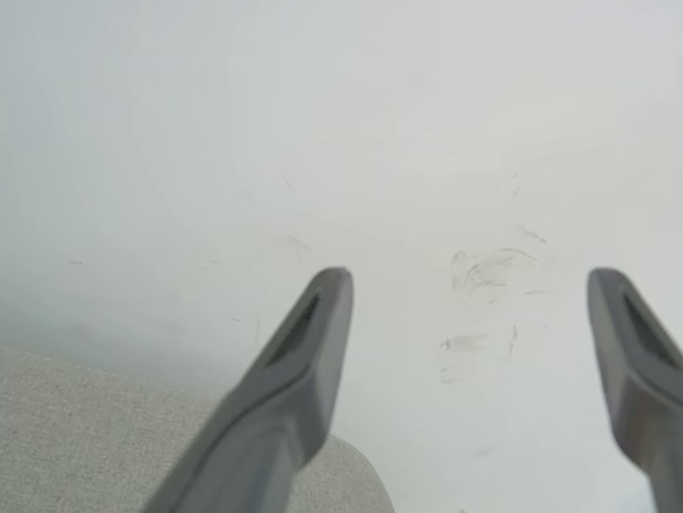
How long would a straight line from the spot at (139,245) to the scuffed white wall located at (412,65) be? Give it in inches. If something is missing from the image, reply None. 10.7 inches
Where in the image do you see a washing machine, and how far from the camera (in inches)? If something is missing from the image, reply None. None
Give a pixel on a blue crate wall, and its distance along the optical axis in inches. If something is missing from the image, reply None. None
